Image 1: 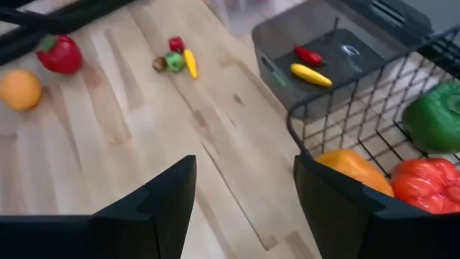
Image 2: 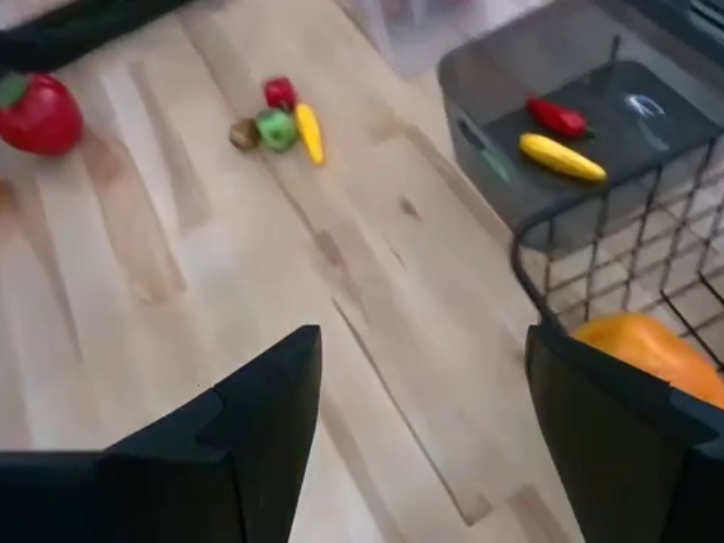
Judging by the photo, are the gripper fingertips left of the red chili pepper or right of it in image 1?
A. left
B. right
A.
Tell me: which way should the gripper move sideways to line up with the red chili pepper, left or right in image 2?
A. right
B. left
A.
